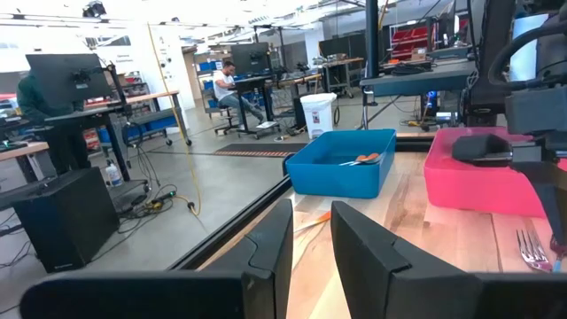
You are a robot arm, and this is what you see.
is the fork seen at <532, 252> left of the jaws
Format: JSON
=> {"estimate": false}
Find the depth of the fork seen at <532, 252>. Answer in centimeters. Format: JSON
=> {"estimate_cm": 33.3}
